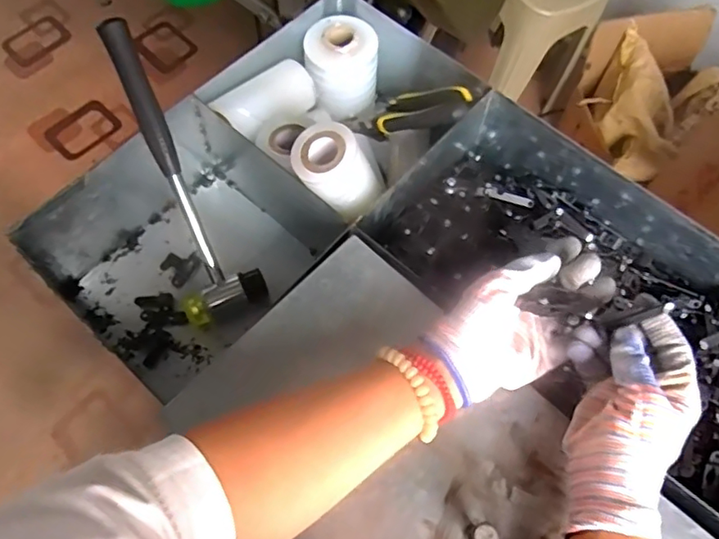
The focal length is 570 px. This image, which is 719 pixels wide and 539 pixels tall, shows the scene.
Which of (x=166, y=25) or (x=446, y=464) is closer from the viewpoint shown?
(x=446, y=464)

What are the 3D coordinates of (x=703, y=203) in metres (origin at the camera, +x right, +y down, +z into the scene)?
(0.636, -0.122, 1.064)

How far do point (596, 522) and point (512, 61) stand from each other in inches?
46.83

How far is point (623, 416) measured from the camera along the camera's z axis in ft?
1.156

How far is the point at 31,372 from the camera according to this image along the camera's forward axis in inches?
52.76

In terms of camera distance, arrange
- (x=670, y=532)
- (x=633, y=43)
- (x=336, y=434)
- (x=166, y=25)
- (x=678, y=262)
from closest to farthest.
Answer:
(x=336, y=434)
(x=670, y=532)
(x=678, y=262)
(x=633, y=43)
(x=166, y=25)

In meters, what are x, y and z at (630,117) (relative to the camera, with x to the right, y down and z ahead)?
(0.634, -0.356, 1.346)

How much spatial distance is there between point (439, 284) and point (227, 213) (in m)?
0.258

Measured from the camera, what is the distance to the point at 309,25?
60.5cm

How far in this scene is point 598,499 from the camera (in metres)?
0.345

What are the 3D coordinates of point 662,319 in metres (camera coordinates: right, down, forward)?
(0.208, 0.034, 0.394)

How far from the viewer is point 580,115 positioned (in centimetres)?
143.8

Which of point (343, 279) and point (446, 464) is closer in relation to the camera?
point (446, 464)

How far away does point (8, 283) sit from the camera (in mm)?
1432

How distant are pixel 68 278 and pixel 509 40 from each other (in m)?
1.086

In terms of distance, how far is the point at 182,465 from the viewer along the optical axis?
0.283 m

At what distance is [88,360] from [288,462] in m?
1.195

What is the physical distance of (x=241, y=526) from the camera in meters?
0.295

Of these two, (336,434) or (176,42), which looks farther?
(176,42)

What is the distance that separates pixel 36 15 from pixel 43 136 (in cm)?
43.4

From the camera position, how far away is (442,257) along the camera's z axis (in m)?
0.529

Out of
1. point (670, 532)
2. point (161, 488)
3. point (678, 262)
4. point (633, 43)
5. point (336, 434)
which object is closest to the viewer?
point (161, 488)

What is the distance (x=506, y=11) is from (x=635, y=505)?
3.790 feet
